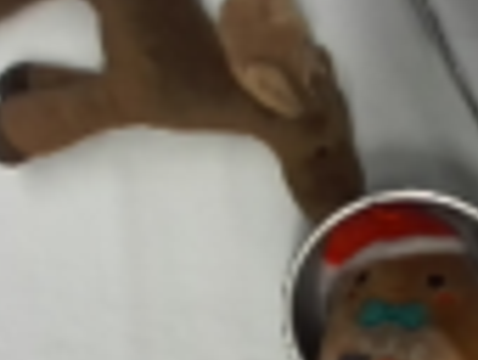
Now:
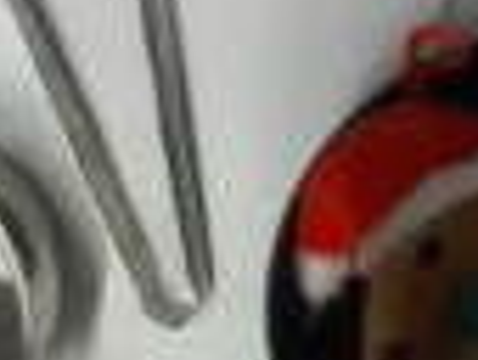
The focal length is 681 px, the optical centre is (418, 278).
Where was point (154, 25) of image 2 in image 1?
out of view
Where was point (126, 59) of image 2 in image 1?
out of view
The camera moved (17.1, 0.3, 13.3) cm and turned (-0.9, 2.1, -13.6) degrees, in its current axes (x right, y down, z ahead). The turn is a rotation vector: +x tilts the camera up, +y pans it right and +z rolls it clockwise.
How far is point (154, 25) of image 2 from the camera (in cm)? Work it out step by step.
Same point in image 1: out of view, so can't triangulate
Depth by eye ~ 23.6 cm
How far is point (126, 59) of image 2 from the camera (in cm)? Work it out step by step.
Same point in image 1: out of view, so can't triangulate
Depth by eye ~ 24.7 cm
